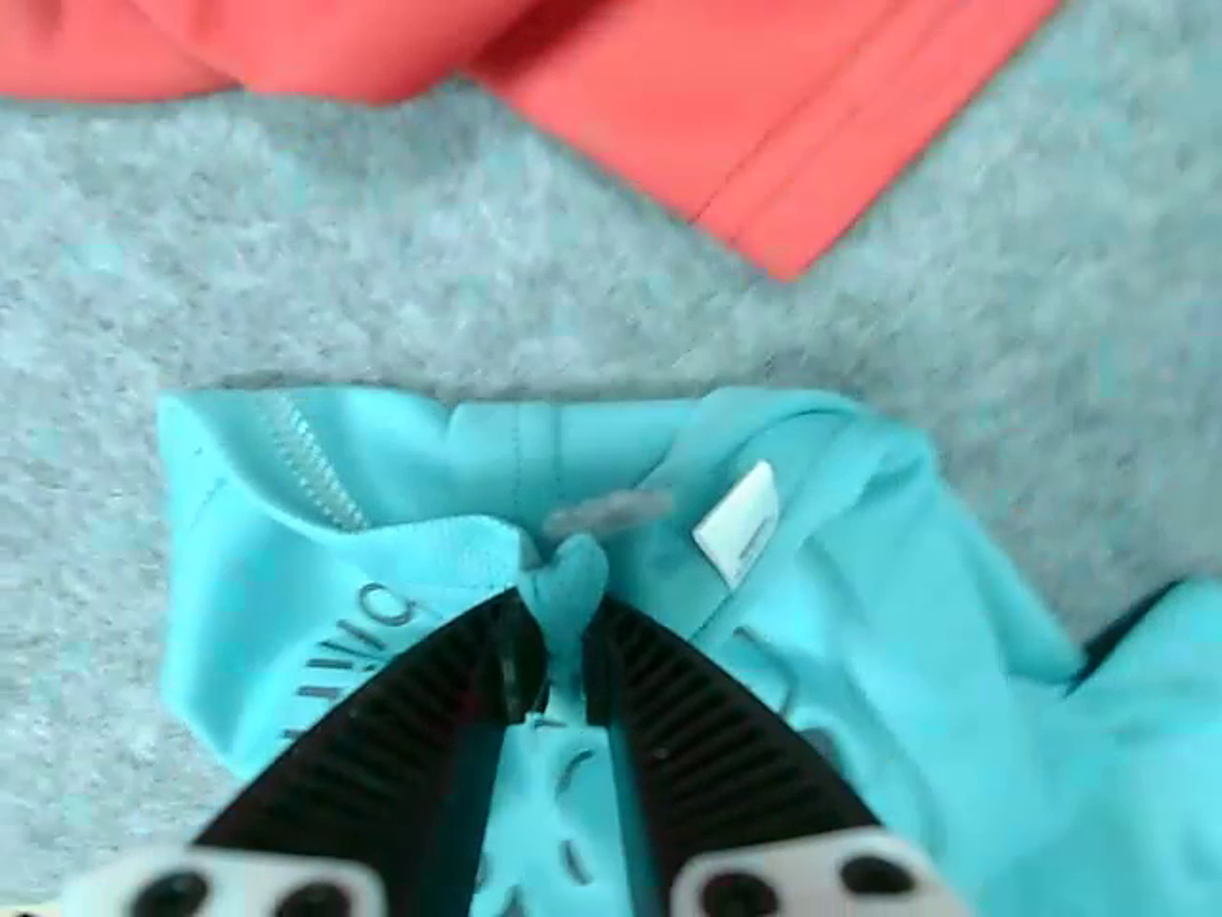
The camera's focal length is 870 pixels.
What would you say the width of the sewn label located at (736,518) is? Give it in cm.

around 1.1 cm

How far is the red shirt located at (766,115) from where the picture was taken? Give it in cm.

around 13.1 cm

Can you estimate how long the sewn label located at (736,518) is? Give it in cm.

around 1.6 cm

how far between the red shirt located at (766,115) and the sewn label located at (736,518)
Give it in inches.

around 2.5 in

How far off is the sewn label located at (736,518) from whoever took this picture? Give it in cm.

around 14.4 cm

